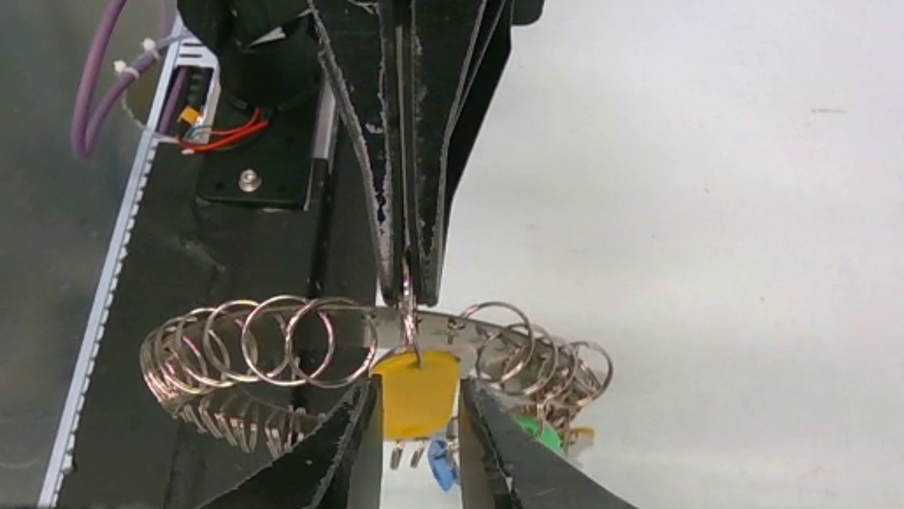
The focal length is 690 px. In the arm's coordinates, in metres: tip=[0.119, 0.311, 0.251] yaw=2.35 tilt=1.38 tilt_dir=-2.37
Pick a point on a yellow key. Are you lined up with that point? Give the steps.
Yellow key: at (420, 394)
Going straight down, the gripper lands at: (417, 441)
Offset right in the image ≈ 0.001 m
Offset up in the image ≈ 0.011 m
Image right, in the arm's axes = (cos(yaw), sin(yaw)) = (cos(2.35), sin(2.35)) = (-0.703, 0.711)
Image up, in the arm's axes = (-sin(yaw), cos(yaw)) = (-0.711, -0.703)
Move = offset right * image right + offset up * image up = 0.001 * (-0.703, 0.711) + 0.011 * (-0.711, -0.703) = (-0.009, -0.007) m
New position = tip + move = (0.119, 0.311) + (-0.009, -0.007) = (0.110, 0.304) m
Length of the move = sqrt((-0.009)^2 + (-0.007)^2) = 0.011 m
Lined up (within 0.02 m)? 0.011 < 0.02, so yes
